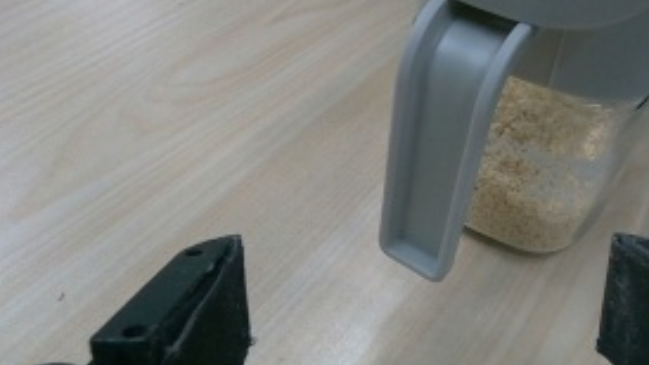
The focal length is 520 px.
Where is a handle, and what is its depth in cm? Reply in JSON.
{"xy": [467, 43], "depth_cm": 10.6}
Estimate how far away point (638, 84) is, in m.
0.123
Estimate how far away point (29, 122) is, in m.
0.214
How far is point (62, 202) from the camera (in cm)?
18.7
